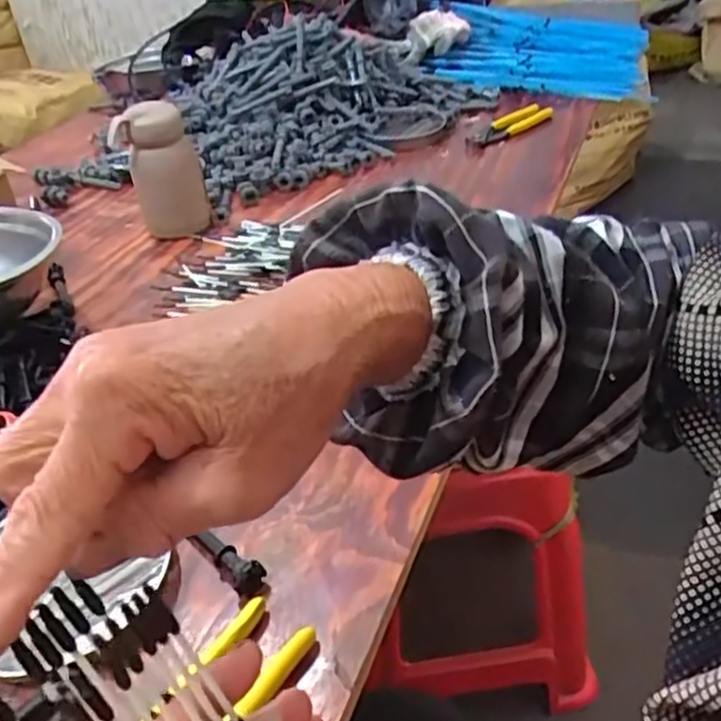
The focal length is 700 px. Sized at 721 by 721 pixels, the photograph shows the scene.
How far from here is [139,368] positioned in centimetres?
19.4

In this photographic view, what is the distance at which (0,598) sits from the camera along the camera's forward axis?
0.189 meters

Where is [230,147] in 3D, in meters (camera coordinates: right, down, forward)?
(-0.174, -0.286, 0.938)

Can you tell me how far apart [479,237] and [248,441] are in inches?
4.20

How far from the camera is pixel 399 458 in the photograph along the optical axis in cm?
28.9

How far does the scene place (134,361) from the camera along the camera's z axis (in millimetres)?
195

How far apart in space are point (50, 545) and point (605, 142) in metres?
2.142

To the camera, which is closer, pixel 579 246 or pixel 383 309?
pixel 383 309

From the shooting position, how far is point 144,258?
31.22 inches

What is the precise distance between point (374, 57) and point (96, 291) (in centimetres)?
56.7

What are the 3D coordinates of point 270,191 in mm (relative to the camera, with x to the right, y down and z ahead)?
(-115, -217, 894)

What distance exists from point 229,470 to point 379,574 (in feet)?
0.822

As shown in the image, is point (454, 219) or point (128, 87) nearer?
point (454, 219)

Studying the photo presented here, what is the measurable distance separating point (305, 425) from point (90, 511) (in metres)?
0.066

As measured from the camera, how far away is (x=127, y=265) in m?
0.789

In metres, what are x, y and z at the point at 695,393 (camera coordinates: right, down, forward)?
(0.140, 0.014, 0.292)

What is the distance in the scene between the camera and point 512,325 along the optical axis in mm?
256

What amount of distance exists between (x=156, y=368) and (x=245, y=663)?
11.3 cm

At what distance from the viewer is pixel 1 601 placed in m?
0.190

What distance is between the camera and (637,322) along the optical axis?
11.08 inches

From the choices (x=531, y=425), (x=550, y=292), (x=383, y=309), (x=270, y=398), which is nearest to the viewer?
(x=270, y=398)

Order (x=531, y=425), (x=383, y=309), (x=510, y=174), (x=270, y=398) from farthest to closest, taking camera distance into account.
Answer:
(x=510, y=174) > (x=531, y=425) > (x=383, y=309) > (x=270, y=398)
